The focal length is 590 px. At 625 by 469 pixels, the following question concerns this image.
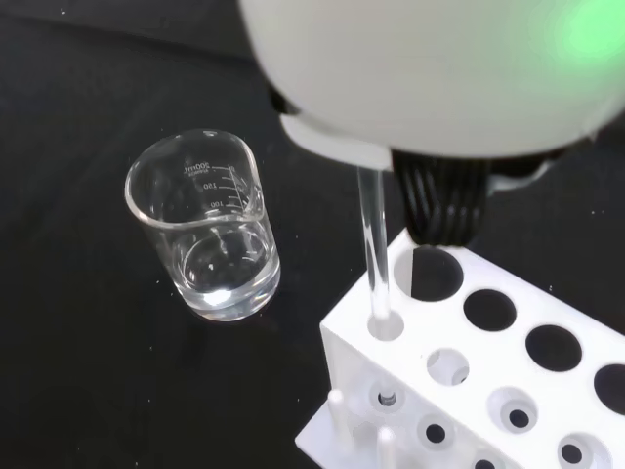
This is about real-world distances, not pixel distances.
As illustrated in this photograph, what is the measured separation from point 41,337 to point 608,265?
347 millimetres

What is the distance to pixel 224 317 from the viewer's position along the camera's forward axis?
35.9 cm

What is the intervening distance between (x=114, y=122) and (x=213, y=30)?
0.131m

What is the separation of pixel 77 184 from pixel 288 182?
158mm

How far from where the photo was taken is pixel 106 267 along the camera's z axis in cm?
39.8

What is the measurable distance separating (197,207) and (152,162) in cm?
4.8

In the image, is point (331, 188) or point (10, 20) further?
point (10, 20)

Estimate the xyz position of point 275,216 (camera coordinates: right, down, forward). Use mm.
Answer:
(-27, -13, 408)

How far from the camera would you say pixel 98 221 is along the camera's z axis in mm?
422

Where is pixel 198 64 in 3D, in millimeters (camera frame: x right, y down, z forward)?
(-100, -146, 514)

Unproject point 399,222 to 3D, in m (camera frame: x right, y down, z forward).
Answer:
(0.056, -0.009, 0.394)

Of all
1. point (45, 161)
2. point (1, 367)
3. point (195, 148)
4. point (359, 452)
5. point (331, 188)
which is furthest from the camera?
point (45, 161)

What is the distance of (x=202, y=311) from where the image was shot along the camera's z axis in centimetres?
36.0

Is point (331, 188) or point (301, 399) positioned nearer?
point (301, 399)

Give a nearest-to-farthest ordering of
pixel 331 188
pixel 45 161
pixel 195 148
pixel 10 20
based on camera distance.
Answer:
pixel 195 148
pixel 331 188
pixel 45 161
pixel 10 20

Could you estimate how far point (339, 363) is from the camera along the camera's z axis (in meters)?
0.279

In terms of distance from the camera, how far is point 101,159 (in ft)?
1.503

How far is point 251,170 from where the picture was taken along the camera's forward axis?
0.981ft

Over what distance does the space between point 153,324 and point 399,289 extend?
0.174 metres

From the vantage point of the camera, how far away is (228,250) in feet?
1.127

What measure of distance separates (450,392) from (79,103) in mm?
403

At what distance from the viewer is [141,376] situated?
0.349 metres

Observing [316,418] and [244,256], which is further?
[244,256]
